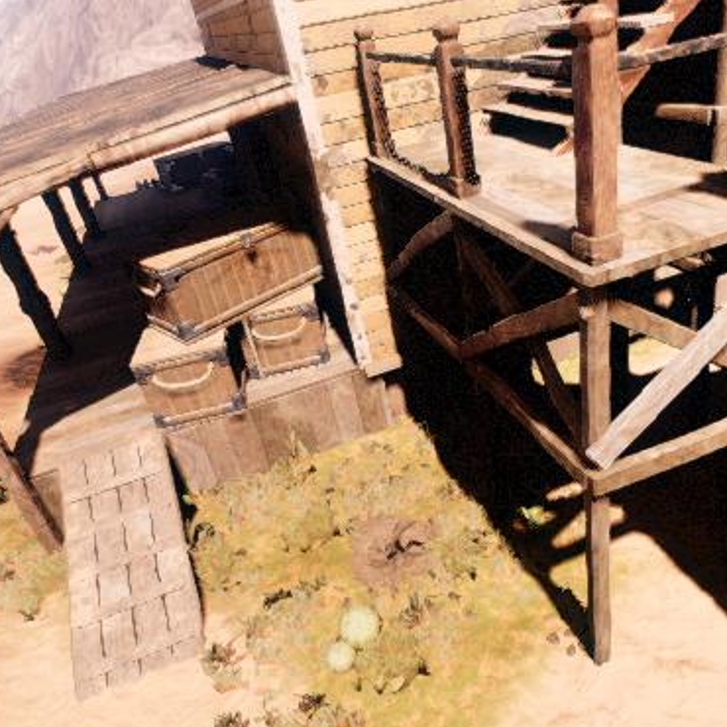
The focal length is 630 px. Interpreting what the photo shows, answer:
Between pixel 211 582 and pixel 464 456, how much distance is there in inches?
118

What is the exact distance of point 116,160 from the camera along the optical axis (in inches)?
230

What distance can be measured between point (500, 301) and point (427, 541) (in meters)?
2.90

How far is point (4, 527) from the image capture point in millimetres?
7923

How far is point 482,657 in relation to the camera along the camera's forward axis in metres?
5.10

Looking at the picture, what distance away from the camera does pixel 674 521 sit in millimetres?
5831

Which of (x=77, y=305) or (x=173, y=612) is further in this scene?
(x=77, y=305)

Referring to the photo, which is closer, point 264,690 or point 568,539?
point 264,690

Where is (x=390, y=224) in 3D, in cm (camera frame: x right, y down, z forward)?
(30, -146, 656)

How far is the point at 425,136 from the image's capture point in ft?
21.4

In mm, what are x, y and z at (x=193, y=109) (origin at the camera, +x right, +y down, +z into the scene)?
(-1574, -2395, 5989)

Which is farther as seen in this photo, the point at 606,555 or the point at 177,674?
the point at 177,674

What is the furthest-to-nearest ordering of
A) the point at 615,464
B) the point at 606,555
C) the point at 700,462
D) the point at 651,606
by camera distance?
1. the point at 700,462
2. the point at 651,606
3. the point at 606,555
4. the point at 615,464

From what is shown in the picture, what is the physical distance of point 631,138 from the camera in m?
7.23

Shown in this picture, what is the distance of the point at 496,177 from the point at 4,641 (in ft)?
20.6

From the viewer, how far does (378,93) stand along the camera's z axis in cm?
591

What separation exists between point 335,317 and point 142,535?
135 inches

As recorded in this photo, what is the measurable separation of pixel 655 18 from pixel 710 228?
8.29 ft

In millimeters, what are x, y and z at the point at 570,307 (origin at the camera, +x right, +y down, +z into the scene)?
(1141, -308, 3350)

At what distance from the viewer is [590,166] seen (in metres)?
2.90

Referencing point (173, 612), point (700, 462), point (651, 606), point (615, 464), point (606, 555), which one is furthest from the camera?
point (700, 462)

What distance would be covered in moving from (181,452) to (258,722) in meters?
3.18

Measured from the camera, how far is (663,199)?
3761 millimetres
